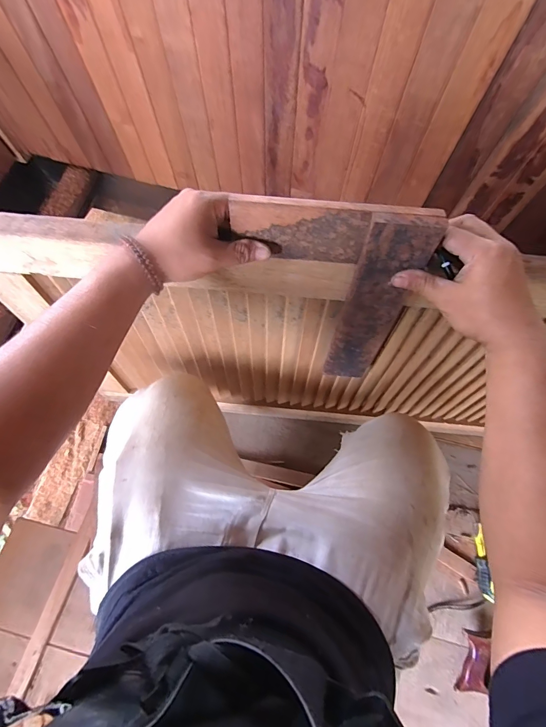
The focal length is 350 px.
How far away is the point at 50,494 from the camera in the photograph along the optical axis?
5.144ft

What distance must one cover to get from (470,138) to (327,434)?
0.652 m

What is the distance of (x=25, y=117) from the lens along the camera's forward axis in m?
0.912

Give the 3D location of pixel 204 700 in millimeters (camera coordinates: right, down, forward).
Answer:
(-40, 196, 203)

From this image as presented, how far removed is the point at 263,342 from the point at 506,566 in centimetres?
38.5

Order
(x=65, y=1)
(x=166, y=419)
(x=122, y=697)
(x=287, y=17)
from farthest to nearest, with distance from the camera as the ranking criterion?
(x=65, y=1) → (x=287, y=17) → (x=166, y=419) → (x=122, y=697)

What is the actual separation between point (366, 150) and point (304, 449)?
66.6 centimetres

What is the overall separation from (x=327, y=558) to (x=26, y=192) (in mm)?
1374

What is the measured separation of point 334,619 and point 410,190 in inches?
32.91

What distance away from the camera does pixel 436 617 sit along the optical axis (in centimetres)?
69.3

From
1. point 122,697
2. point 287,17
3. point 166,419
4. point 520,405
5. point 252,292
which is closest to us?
point 122,697

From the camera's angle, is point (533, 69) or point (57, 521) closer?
point (533, 69)

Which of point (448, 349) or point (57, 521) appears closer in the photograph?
point (448, 349)

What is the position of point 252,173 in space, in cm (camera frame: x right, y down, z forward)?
(-5.3, -48.6, 89.1)

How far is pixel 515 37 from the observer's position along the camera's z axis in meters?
0.514

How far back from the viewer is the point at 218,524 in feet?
1.467

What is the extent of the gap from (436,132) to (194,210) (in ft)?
1.995

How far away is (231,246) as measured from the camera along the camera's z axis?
13.04 inches

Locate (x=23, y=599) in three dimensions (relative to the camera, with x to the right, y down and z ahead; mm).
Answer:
(-489, 463, 686)

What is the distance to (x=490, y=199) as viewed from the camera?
0.763 meters

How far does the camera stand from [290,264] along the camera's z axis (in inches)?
14.78

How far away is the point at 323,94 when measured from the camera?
0.664 metres

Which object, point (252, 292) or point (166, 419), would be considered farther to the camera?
point (166, 419)
